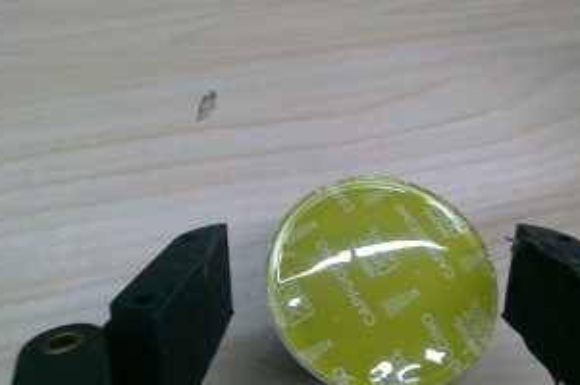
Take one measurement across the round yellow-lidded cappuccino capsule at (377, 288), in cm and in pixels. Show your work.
Physical span ≈ 5.2 cm
Edges: (268, 288), (496, 288)
Apparent span = 496 - 268 = 228 px
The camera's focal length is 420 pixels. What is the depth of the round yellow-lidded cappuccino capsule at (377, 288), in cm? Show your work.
Depth = focal length × physical span / apparent span = 420 × 5.2 / 228 = 9.6 cm
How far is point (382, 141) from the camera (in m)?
0.160
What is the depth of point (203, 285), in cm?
8.1
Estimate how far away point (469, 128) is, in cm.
16.7
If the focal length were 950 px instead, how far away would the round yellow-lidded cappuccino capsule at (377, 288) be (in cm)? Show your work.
Depth = focal length × physical span / apparent span = 950 × 5.2 / 228 = 21.7 cm
